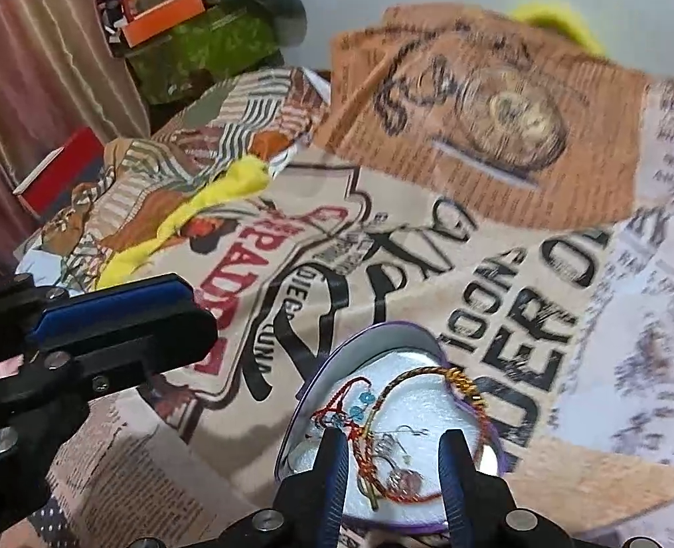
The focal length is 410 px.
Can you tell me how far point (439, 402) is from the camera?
0.591ft

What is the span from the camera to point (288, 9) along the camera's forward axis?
133.6 cm

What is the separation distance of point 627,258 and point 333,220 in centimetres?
26.4

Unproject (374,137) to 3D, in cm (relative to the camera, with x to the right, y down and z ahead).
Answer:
(3.7, -14.5, 41.8)

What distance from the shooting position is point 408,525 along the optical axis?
0.449 feet

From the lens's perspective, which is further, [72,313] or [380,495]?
[380,495]

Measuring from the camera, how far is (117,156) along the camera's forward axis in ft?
2.740

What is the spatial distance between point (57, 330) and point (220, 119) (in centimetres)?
93.5

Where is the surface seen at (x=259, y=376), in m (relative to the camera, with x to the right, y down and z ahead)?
(-0.047, 0.060, 0.236)

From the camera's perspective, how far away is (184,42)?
3.858 feet

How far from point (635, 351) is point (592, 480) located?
85 millimetres

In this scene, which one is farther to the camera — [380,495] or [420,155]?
[420,155]

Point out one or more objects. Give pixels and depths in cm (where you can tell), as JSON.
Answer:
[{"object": "orange box", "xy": [162, 16]}, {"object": "purple heart-shaped tin", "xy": [374, 339], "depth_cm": 20.2}, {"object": "red-and-gold thread bracelet", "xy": [467, 392]}]

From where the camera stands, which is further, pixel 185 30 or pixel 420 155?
pixel 185 30

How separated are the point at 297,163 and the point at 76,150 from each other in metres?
0.878

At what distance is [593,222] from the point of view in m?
0.327

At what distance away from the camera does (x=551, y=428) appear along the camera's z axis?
0.171m

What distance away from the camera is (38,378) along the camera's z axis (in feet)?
0.254
